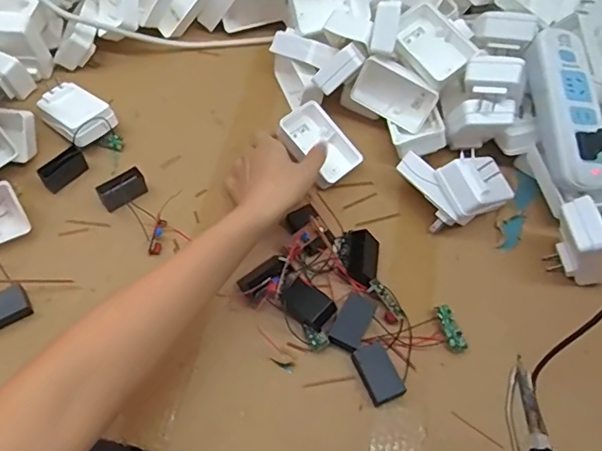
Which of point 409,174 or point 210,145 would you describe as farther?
point 210,145

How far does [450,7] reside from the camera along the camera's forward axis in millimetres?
642

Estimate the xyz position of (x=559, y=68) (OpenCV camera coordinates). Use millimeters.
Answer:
(261, -159, 544)

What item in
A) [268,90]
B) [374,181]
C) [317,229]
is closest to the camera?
[317,229]

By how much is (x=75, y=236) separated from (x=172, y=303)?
19.9 centimetres

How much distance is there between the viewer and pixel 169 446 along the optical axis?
438mm

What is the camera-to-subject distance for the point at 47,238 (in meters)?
0.53

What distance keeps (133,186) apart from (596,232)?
1.485 ft

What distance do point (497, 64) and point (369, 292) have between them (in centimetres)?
26.1

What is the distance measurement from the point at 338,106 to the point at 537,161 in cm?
23.2

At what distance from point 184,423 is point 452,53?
18.67 inches

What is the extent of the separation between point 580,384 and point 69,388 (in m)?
0.42

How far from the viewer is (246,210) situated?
450 millimetres

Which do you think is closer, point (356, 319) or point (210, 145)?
point (356, 319)

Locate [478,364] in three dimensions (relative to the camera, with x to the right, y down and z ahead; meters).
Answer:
(0.158, 0.125, 0.477)

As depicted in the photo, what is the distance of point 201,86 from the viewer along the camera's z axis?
2.184ft

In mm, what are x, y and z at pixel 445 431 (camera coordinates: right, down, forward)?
(122, 175, 451)

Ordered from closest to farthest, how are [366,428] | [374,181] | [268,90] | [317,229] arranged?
[366,428]
[317,229]
[374,181]
[268,90]

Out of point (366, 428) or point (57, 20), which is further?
point (57, 20)

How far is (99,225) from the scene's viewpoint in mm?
545

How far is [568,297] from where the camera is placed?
1.721 feet

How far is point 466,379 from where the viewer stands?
0.47 metres

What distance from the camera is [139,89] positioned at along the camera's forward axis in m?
0.66
